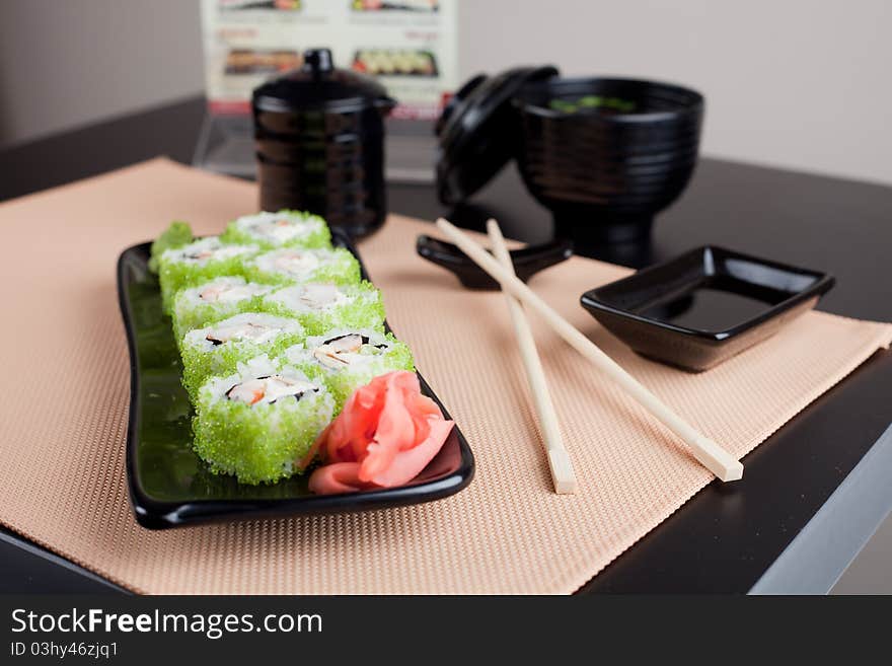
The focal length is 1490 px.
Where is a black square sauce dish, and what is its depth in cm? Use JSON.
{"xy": [704, 304], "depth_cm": 71.0}
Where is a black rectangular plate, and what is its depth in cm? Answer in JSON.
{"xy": [184, 471], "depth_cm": 54.7}
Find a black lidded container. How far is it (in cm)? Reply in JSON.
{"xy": [322, 144], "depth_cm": 78.1}
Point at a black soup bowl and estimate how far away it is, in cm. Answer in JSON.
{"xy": [606, 152], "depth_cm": 76.6}
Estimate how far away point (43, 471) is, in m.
0.577
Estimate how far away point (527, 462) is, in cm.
58.5
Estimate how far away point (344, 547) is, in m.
0.537
